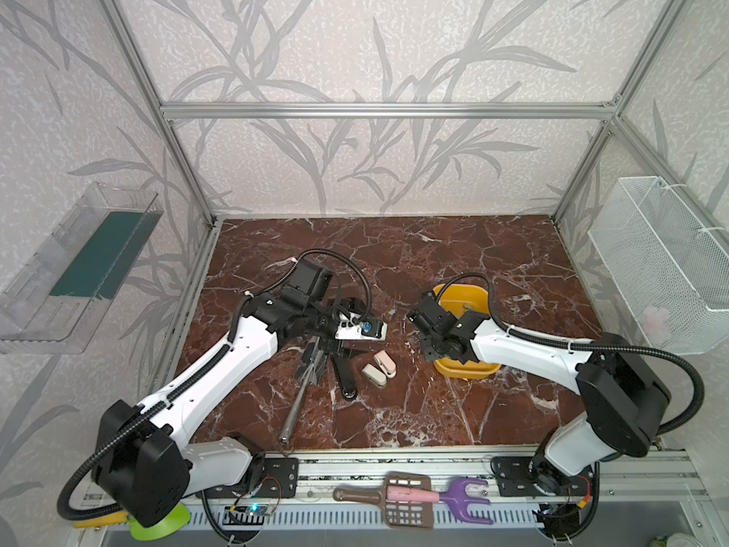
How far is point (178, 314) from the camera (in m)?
1.06
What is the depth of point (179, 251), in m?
1.11
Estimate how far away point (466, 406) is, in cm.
85.3
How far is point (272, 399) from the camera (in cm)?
86.0
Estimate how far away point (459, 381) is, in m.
0.89
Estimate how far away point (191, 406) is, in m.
0.43
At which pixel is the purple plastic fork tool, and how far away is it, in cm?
(459, 500), 71.4 cm
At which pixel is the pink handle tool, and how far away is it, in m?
(392, 493), 0.707 m
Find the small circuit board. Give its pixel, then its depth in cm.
(234, 515), 73.8 cm
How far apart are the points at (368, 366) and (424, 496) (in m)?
0.28
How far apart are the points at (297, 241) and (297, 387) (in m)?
0.47
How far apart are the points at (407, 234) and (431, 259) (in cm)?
12.3
